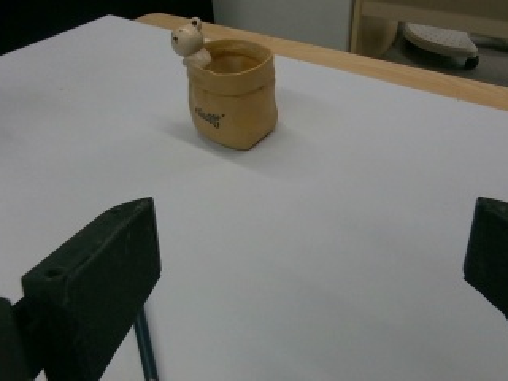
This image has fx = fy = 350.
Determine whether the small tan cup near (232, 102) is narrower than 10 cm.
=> yes
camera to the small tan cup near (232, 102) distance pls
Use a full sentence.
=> The small tan cup near (232, 102) has a depth from the camera of 285 mm.
